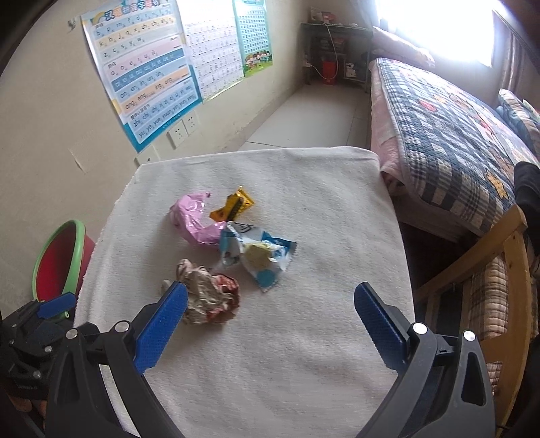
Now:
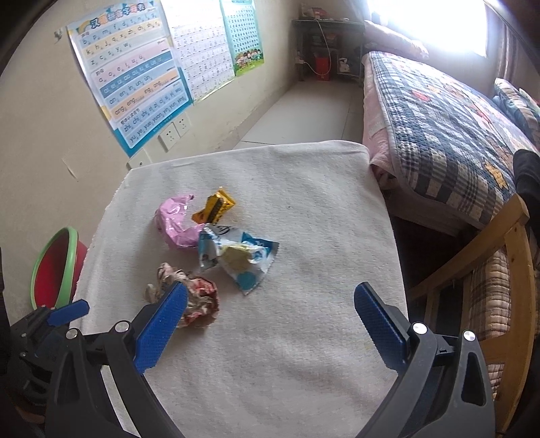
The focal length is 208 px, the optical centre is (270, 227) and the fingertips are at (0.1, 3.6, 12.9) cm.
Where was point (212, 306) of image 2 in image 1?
[233, 302]
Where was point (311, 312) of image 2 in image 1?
[327, 309]
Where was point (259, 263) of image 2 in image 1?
[278, 262]
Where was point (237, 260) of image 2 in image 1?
[258, 258]
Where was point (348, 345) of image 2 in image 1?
[361, 341]
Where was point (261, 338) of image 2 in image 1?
[279, 334]
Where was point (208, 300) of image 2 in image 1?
[229, 296]
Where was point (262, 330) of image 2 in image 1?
[280, 326]
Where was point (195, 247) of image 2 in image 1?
[216, 244]
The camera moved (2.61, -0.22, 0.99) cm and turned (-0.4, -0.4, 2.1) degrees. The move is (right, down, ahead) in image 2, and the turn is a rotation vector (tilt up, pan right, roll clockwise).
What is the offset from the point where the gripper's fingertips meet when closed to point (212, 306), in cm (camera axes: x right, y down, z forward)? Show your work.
In image 1: (233, 302)
Lens distortion: too large to triangulate
Depth by eye: about 20.3 cm
Right of the camera: about -6.2 cm
Down from the camera: about 8.4 cm
From the fingertips = (right, down, depth) - fingertips = (-6.2, 8.4, 20.3) - (0.1, 3.6, 12.9) = (-6.3, 4.8, 7.4) cm
Between the fingers? no
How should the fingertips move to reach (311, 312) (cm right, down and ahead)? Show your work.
In image 1: (327, 309)
Lens distortion: too large to triangulate
Depth by eye: about 21.2 cm
Right of the camera: about 4.5 cm
Down from the camera: about 9.4 cm
From the fingertips = (right, down, depth) - fingertips = (4.5, 9.4, 21.2) - (0.1, 3.6, 12.9) = (4.4, 5.8, 8.3) cm
Between the fingers? no
